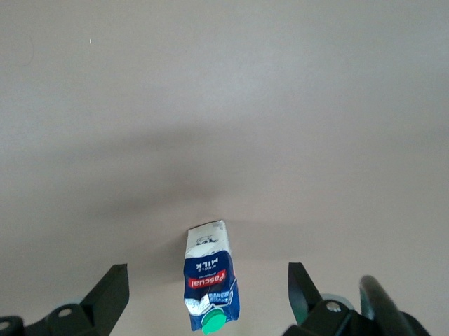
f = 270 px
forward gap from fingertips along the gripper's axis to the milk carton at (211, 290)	174 mm
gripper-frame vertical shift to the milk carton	down by 120 mm
